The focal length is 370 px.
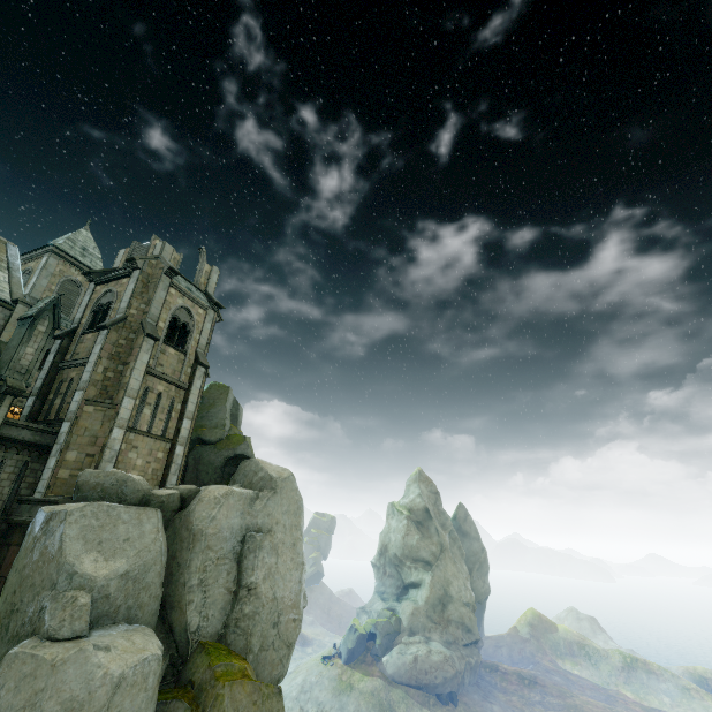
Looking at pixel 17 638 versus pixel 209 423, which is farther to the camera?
pixel 209 423

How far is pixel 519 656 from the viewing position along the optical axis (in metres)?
62.5

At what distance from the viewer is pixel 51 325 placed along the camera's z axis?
18824mm

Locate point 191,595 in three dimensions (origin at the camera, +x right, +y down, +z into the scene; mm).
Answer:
(-7430, 10844, 16582)

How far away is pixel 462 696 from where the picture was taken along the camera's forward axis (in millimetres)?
44817

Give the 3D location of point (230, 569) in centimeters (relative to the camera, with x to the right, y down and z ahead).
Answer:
(-629, 1078, 1845)

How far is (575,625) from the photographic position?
258 ft

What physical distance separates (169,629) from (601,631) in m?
95.7

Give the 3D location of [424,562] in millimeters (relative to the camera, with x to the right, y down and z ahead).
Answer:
(10858, 32825, 58160)

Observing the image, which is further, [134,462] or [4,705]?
[134,462]

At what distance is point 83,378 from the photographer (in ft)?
64.2

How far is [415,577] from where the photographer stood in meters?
56.7

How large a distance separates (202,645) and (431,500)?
56.9m

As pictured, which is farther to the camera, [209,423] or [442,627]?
[442,627]

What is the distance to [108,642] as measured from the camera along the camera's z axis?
12.2 metres

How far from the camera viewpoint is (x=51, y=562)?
44.9 ft

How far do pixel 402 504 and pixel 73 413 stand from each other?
191ft

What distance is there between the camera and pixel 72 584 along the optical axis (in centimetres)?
1331

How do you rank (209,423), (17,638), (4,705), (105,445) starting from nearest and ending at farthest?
(4,705), (17,638), (105,445), (209,423)

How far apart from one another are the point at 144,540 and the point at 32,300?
24938 millimetres

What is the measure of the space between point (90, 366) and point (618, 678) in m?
83.8

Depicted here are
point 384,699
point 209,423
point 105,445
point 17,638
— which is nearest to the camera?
point 17,638

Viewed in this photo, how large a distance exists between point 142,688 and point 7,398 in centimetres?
1337
